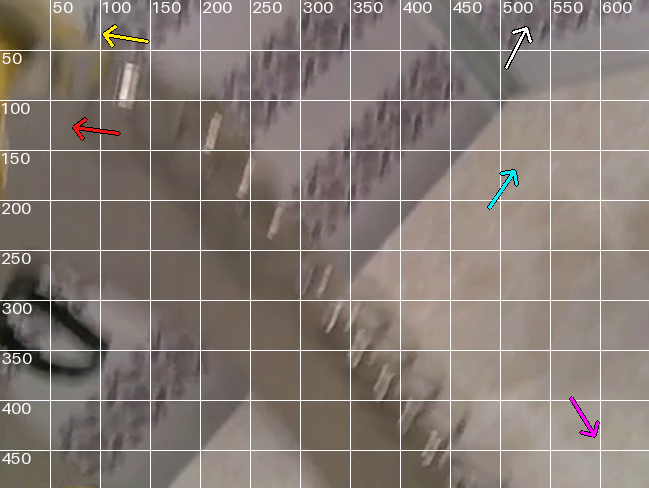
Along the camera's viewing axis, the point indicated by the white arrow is 33in out.
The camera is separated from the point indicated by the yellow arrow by 30in.
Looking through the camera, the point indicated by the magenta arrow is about 16in away.
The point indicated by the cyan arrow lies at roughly 29in from the camera.
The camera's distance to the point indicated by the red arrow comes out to 5in.
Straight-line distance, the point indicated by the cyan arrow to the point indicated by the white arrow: 8in.
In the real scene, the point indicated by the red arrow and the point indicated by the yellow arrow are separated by 27in, point to point.
